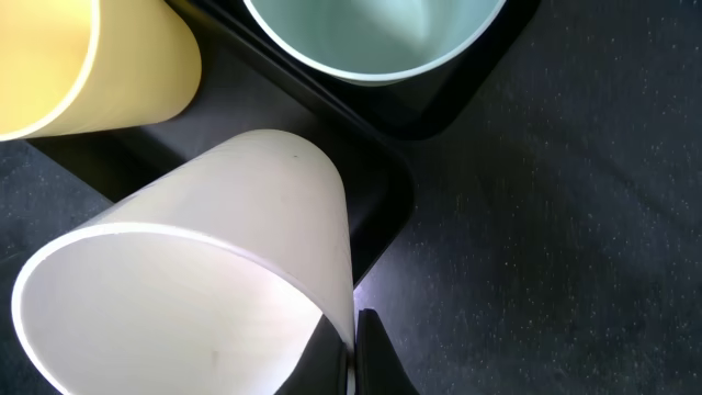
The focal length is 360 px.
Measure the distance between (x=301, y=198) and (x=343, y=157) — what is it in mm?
85

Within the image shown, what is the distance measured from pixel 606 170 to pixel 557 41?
0.07 metres

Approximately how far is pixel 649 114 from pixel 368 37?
0.14 m

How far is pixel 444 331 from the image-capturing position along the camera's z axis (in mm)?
192

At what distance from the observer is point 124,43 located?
101 millimetres

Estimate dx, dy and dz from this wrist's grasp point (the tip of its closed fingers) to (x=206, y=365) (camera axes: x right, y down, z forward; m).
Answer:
(-0.041, 0.013, 0.005)

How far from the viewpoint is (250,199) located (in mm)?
79

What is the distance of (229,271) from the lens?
0.396ft

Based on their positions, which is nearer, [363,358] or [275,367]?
[363,358]

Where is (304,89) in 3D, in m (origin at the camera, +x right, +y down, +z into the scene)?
(-0.021, -0.052, 0.166)

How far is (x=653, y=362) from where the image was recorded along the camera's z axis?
7.50 inches

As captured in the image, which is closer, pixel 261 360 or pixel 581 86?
pixel 261 360

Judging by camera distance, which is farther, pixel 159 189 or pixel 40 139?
pixel 40 139

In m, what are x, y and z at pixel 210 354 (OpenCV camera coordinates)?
(-0.041, 0.045, 0.104)

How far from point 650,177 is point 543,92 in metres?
0.07

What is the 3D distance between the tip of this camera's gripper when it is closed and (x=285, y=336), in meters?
0.03

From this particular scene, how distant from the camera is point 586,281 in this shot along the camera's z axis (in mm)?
185

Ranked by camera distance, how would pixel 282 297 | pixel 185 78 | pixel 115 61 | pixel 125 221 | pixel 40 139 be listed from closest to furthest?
1. pixel 125 221
2. pixel 115 61
3. pixel 282 297
4. pixel 185 78
5. pixel 40 139

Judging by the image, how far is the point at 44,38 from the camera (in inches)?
5.39

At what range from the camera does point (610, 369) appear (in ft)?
0.63

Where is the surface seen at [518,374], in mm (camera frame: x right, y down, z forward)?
(92, 95, 195)

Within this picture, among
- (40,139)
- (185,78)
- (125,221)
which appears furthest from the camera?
(40,139)

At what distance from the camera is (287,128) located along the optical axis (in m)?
0.17

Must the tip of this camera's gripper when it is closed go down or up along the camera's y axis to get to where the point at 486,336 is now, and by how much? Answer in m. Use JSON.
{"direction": "down", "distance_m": 0.038}

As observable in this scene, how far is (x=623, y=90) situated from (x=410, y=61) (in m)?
0.10

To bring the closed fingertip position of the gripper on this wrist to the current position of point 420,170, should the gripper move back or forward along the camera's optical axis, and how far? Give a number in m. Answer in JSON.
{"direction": "forward", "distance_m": 0.080}

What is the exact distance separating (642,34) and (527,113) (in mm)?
60
